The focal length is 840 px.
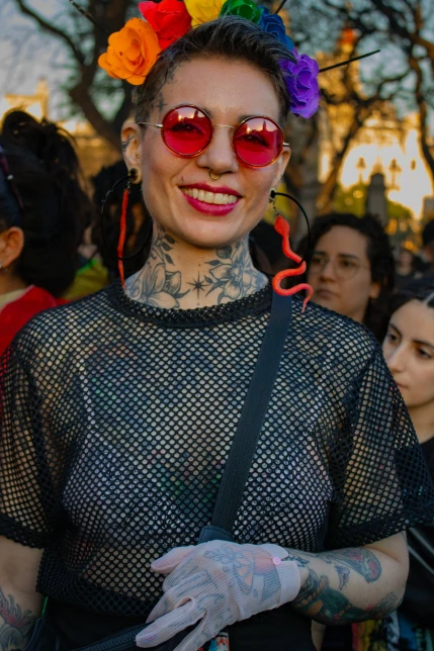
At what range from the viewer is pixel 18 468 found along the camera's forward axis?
76.1 inches

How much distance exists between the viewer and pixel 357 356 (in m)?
1.94

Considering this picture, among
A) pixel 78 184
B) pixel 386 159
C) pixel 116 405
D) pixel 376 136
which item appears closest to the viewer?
pixel 116 405

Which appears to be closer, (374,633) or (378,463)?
(378,463)

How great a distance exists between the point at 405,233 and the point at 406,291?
2259cm

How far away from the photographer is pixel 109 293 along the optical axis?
83.0 inches

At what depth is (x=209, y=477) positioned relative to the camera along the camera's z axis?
180 centimetres

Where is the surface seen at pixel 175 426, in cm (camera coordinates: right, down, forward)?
(-9, 22, 183)

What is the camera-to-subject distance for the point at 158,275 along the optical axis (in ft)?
6.75

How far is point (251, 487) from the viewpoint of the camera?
1784 mm

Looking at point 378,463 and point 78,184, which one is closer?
point 378,463

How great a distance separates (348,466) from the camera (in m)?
1.92

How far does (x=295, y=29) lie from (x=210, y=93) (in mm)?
11265

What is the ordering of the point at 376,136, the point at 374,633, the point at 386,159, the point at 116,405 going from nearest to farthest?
1. the point at 116,405
2. the point at 374,633
3. the point at 376,136
4. the point at 386,159

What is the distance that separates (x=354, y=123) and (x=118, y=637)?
597 inches

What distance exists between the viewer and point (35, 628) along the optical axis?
6.20ft

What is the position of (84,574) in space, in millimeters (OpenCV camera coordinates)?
(-287, 539, 1819)

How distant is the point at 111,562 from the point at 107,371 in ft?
1.38

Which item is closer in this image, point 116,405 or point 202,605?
point 202,605

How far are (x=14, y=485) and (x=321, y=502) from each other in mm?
700

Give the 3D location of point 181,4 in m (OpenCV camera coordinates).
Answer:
(-0.09, -0.77, 2.05)

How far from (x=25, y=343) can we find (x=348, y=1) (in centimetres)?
1055

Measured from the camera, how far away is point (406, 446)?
1973 mm
